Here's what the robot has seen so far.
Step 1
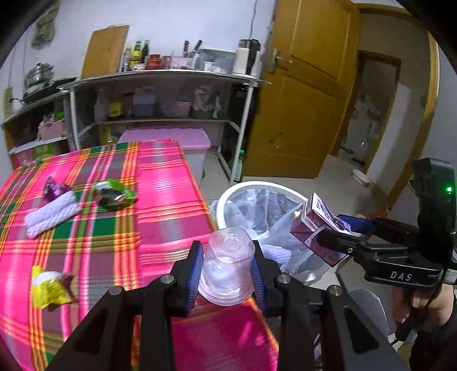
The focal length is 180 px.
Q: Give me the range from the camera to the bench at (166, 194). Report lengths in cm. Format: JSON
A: {"answer_cm": 27.0}
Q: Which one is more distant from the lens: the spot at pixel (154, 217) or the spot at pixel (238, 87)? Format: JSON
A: {"answer": "spot at pixel (238, 87)"}
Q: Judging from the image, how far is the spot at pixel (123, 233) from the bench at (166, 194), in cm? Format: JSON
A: {"answer_cm": 9.7}
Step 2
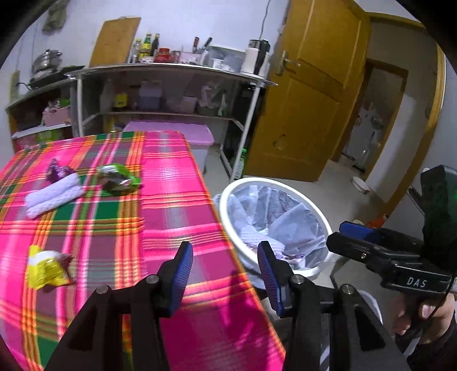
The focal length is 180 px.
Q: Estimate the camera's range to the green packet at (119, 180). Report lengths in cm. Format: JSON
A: {"answer_cm": 20.6}
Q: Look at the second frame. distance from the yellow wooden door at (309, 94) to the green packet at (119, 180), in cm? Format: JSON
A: {"answer_cm": 130.1}
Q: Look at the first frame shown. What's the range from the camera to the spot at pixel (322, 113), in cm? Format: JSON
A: {"answer_cm": 114.4}
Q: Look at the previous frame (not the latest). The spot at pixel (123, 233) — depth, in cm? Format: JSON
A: {"answer_cm": 19.7}
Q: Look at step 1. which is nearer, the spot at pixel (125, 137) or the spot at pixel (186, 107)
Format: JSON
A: {"answer": "spot at pixel (125, 137)"}
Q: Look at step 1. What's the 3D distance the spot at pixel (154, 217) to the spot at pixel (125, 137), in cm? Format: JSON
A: {"answer_cm": 91.9}
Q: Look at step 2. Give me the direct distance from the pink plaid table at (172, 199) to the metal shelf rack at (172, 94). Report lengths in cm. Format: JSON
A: {"answer_cm": 111.0}
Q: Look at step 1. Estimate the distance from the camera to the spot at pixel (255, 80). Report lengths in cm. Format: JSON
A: {"answer_cm": 78.1}
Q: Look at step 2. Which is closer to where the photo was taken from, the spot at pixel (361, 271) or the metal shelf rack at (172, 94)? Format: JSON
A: {"answer": "spot at pixel (361, 271)"}
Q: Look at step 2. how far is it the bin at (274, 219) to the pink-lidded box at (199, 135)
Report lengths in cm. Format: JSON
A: {"answer_cm": 74.3}
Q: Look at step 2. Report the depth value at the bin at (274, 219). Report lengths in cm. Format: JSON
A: {"answer_cm": 44.5}
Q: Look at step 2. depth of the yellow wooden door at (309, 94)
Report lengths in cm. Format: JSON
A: {"answer_cm": 99.4}
